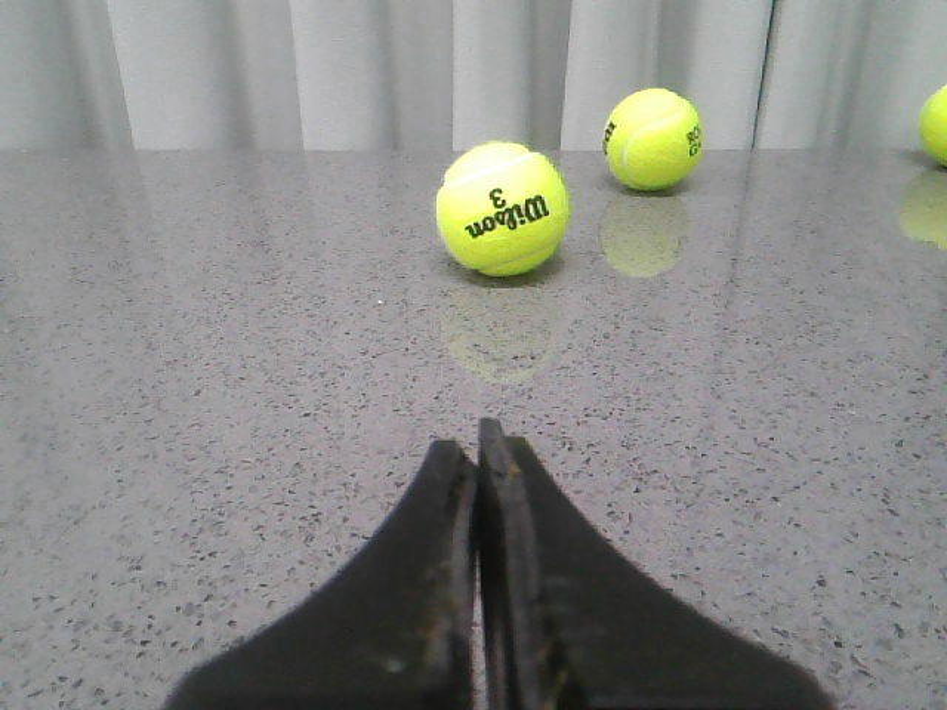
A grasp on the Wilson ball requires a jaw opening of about 0.069 m.
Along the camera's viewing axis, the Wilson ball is 0.357 m out.
